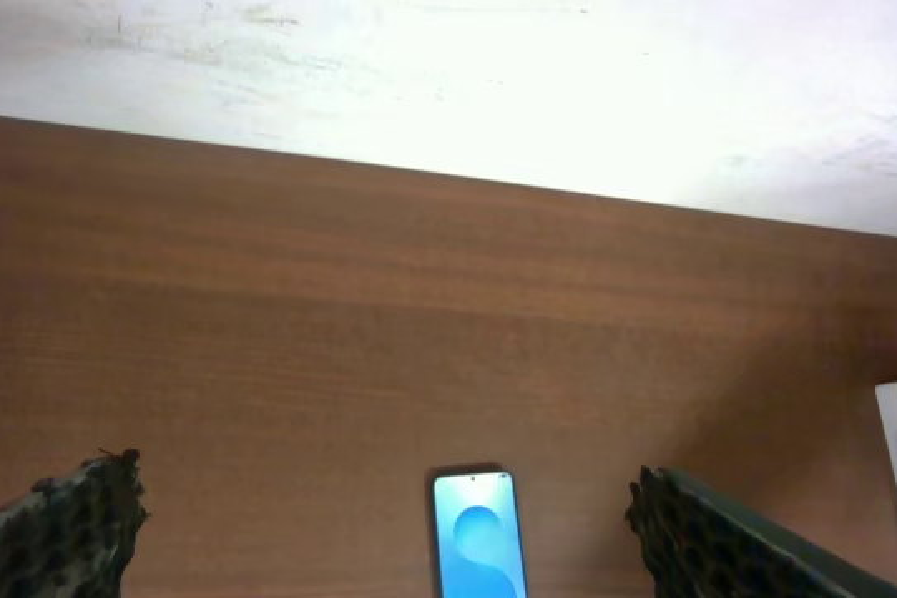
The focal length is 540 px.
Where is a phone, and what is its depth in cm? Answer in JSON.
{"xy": [475, 512], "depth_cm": 46.8}
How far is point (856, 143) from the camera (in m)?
0.495
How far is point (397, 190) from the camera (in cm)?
56.0
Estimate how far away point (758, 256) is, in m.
0.629
